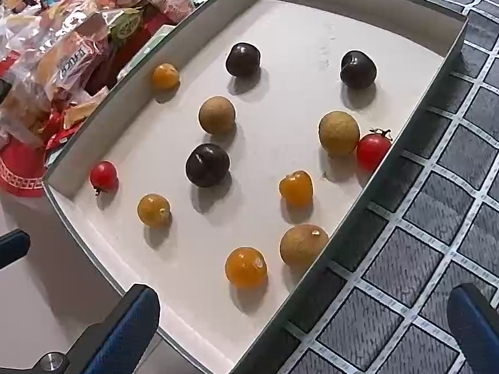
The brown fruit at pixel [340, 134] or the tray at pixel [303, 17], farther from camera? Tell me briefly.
I think the tray.
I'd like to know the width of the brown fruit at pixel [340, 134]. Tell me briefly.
I'd estimate 2.5 cm.
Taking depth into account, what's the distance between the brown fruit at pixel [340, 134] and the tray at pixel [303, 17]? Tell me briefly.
They're about 14.7 cm apart.
